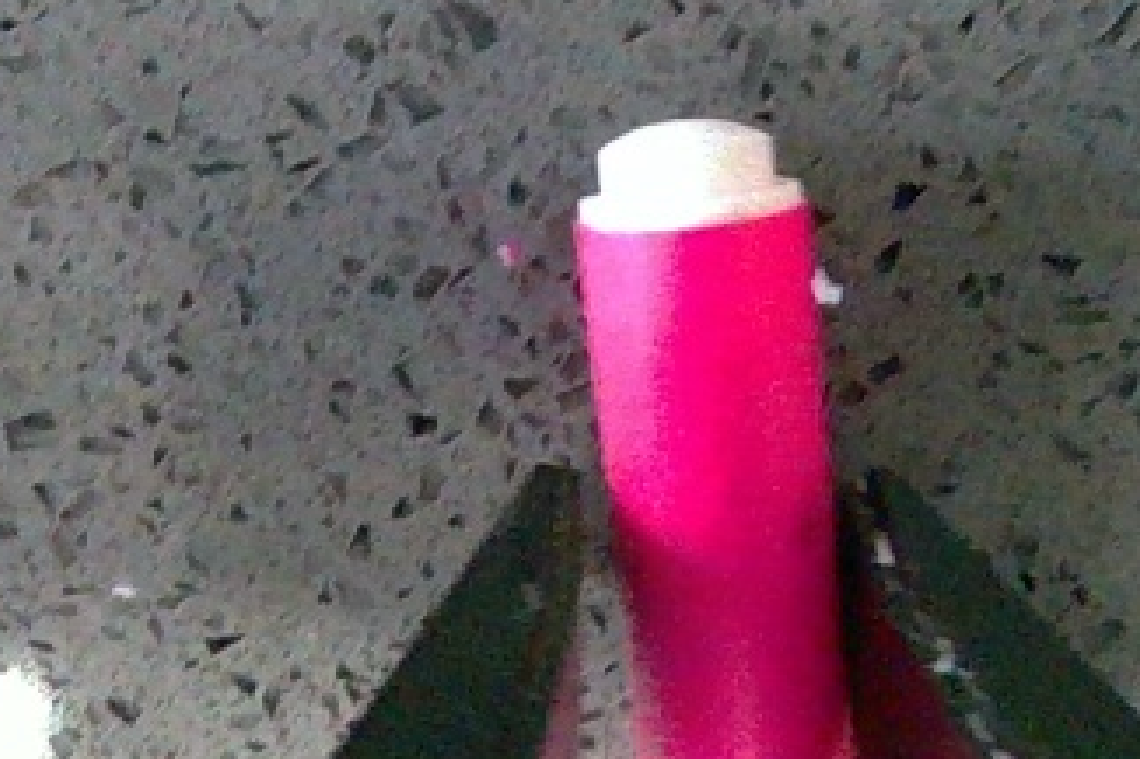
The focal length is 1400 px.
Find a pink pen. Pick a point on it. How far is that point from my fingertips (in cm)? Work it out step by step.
Where the fingertips would meet: at (674, 512), depth ~ 10.0 cm
Pink pen: at (690, 232), depth ~ 8.7 cm
Forward = object depth - fingertip depth = 8.7 - 10.0 = -1.3 cm
Right of the fingertips ~ 0.0 cm
Down from the fingertips ~ -2.0 cm
Distance = sqrt(forward**2 + right**2 + down**2) = sqrt((-1.3)**2 + 0.0**2 + (-2.0)**2) = 2.4 cm
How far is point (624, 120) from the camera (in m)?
0.10
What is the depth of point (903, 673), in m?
0.08
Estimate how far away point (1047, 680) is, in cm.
7.4
